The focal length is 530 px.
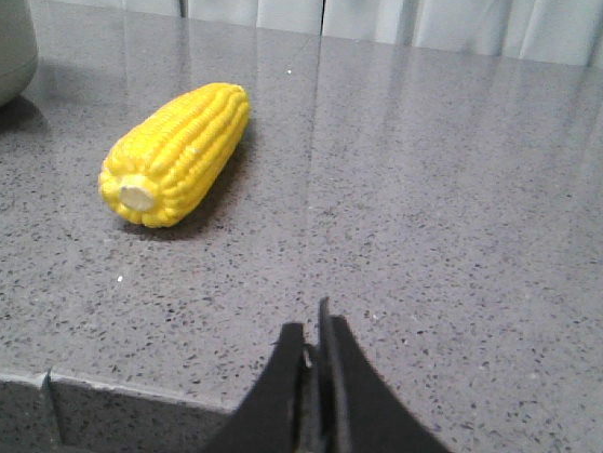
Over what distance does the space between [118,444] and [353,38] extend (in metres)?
0.639

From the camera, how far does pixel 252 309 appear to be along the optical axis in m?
0.232

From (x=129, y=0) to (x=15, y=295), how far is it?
2.095ft

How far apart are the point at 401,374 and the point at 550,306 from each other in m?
0.092

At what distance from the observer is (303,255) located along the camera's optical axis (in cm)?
27.0

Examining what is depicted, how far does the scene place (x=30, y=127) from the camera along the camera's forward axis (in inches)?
14.89

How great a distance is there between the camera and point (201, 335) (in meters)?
0.217

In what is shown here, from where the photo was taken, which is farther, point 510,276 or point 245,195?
point 245,195

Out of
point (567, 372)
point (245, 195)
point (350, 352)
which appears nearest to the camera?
point (350, 352)

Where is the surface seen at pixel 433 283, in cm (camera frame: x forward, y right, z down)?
(25.8, 6.4, 2.8)

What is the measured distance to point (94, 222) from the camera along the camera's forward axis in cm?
28.0

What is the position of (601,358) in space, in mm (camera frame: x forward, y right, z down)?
(225, 125, 55)

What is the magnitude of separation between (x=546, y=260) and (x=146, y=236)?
0.691ft

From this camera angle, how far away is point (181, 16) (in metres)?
0.751

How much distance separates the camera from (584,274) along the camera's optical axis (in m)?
0.277

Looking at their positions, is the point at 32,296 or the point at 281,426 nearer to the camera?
the point at 281,426

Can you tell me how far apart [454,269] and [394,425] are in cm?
20.6

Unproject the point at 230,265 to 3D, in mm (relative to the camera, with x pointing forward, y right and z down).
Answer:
(258, -34, 19)

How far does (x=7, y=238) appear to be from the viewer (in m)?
0.263

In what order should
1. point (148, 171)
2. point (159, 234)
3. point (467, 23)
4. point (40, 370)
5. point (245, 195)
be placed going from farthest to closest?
point (467, 23)
point (245, 195)
point (159, 234)
point (148, 171)
point (40, 370)

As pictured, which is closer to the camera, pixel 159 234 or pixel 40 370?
pixel 40 370

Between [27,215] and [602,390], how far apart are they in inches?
10.99

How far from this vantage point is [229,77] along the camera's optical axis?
1.714 ft
